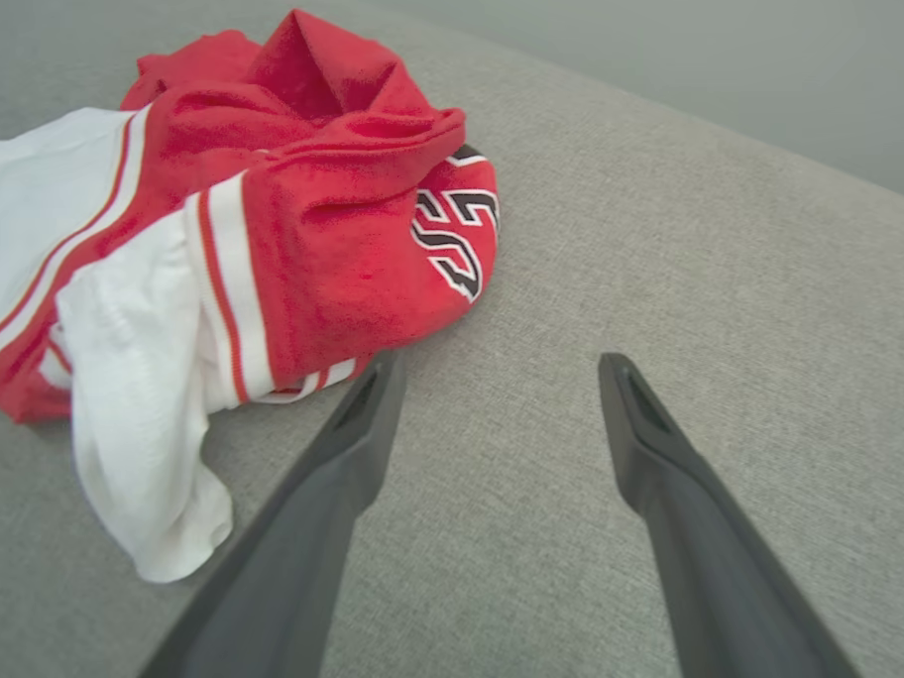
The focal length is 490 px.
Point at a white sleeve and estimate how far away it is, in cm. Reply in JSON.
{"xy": [130, 309], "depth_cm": 14.3}
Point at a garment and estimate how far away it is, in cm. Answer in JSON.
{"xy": [213, 238], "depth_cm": 14.7}
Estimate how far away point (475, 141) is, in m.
0.297
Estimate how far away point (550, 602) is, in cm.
16.0
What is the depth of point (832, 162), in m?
0.509
